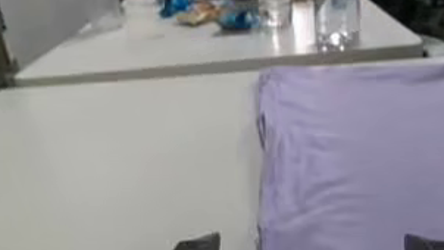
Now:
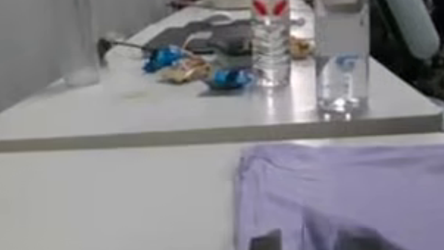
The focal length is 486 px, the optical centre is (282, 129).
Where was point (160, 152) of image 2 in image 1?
[188, 80]
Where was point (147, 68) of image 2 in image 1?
[163, 13]
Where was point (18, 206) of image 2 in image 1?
[84, 121]
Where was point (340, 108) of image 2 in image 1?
[335, 41]
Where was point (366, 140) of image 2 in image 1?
[359, 64]
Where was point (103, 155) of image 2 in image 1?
[142, 84]
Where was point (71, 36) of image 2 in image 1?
out of view
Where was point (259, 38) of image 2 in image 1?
out of view
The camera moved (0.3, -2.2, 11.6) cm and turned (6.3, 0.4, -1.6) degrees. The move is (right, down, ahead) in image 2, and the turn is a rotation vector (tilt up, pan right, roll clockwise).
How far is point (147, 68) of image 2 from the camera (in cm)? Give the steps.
Same point in image 1: (163, 13)
Lens distortion: small
Without the rotation = (163, 13) rotated by (-6.3, -0.4, 1.6) degrees = (164, 65)
Shift in x = 164 − 147 = 17 px
Pixels from centre = 164 − 282 = -118 px
Depth = (focal length × move right − pixels from centre × move ahead) ÷ shift = (486 × 0.3 − (-118) × 11.6) ÷ 17 = (145.8 − (-1368.8)) ÷ 17 = 1514.6 ÷ 17 = 89.1 cm
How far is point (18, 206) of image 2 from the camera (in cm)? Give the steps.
Same point in image 1: (84, 121)
Lens distortion: small
Without the rotation = (84, 121) rotated by (-6.3, -0.4, 1.6) degrees = (79, 169)
Shift in x = 79 − 18 = 61 px
Pixels from centre = 79 − 282 = -203 px
Depth = (focal length × move right − pixels from centre × move ahead) ÷ shift = (486 × 0.3 − (-203) × 11.6) ÷ 61 = (145.8 − (-2354.8)) ÷ 61 = 2500.6 ÷ 61 = 41.0 cm
